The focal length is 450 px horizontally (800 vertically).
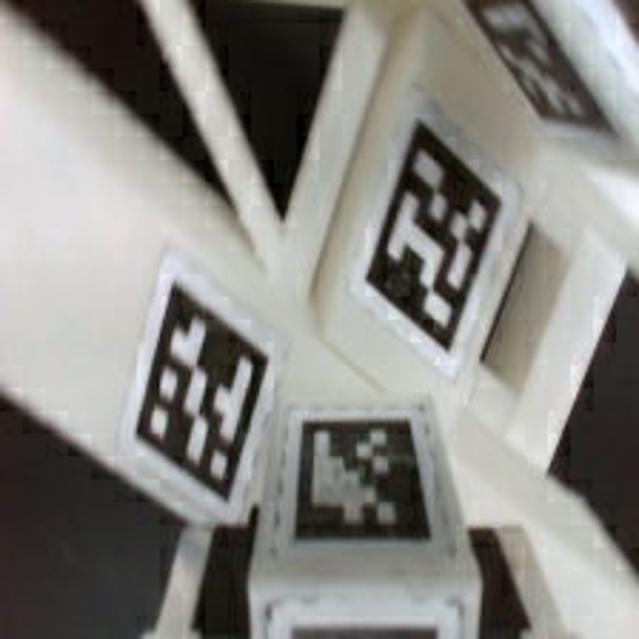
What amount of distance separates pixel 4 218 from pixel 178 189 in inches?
1.30

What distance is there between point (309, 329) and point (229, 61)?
87 mm

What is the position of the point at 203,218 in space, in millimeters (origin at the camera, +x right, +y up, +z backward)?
(-25, 11, -95)

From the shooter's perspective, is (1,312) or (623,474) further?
(623,474)

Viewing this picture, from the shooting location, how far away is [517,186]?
0.091m

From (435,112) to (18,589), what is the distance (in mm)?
211

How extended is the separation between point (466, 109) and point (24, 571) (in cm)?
21.0

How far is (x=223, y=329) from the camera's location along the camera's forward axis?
0.311 ft

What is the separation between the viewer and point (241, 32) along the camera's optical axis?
15.8cm

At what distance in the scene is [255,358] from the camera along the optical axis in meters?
0.096

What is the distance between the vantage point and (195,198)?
96mm

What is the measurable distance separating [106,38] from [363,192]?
107mm

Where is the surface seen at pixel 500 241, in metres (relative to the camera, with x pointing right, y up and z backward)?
(0.036, 0.008, -0.092)

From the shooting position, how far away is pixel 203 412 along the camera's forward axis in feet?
0.319

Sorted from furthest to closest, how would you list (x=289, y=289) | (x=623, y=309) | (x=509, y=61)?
(x=623, y=309) > (x=289, y=289) > (x=509, y=61)

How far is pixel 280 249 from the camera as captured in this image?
0.097m

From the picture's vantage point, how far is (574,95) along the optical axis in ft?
0.212

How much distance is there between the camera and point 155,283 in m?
0.091

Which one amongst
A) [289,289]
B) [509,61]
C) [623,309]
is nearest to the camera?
[509,61]

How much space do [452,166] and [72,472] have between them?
0.568 ft

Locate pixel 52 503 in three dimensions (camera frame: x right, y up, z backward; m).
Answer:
(-0.115, -0.045, -0.191)

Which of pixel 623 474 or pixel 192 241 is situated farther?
pixel 623 474

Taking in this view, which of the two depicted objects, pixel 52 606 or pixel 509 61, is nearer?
pixel 509 61
